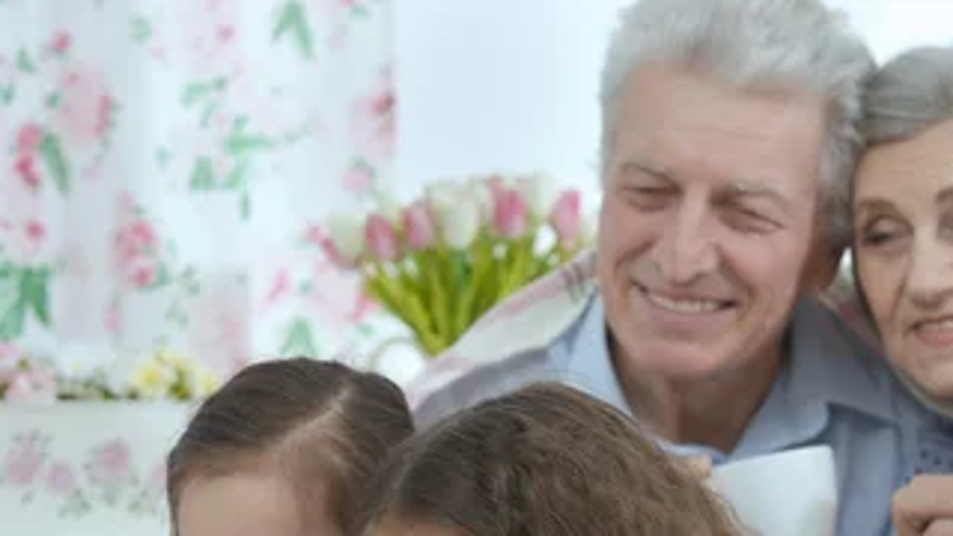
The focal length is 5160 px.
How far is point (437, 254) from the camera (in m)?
4.112
